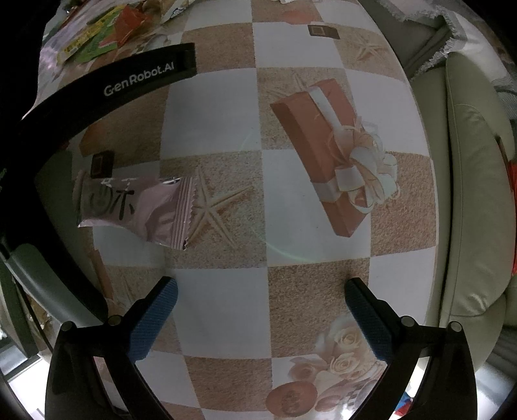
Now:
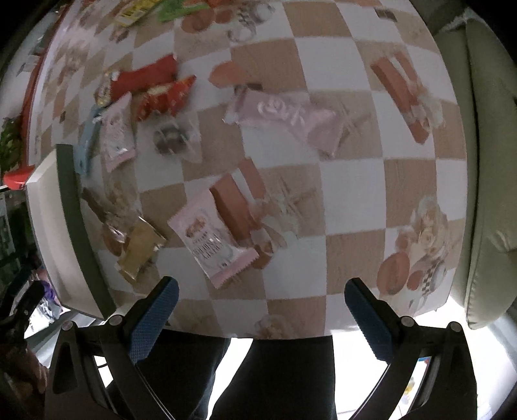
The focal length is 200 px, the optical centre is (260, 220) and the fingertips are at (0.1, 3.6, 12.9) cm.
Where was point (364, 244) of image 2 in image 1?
[238, 371]
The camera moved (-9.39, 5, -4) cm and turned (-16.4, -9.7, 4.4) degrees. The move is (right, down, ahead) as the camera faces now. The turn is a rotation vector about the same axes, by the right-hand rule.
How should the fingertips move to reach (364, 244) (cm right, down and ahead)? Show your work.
In image 1: (238, 371)
Lens distortion: too large to triangulate
Estimated depth ≈ 18.6 cm
Right of the camera ≈ 10.8 cm
Down from the camera ≈ 2.5 cm
Offset = (right, down, depth) − fingertips = (10.8, 2.5, 18.6) − (0.1, 3.6, 12.9) = (10.7, -1.1, 5.7) cm
Would the fingertips close on that exact spot? no
